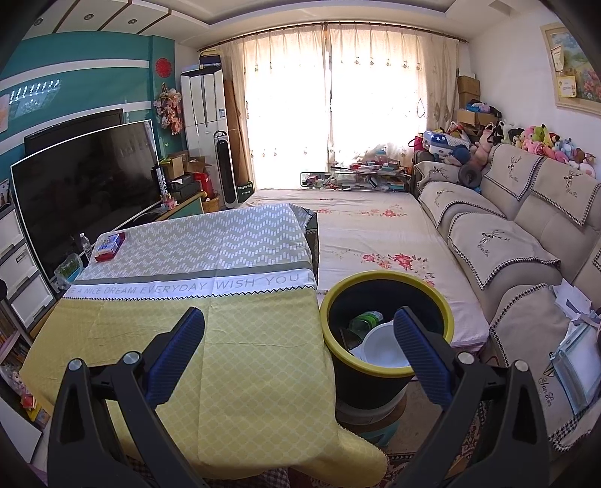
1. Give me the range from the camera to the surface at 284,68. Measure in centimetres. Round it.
roughly 223 centimetres
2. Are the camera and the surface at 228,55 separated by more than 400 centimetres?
no
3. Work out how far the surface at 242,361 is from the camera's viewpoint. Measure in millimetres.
roughly 249 millimetres
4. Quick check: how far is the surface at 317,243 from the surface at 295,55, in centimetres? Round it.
roughly 271 centimetres
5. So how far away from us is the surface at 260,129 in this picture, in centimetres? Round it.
roughly 271 centimetres
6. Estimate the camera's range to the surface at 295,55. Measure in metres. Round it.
roughly 2.12 metres
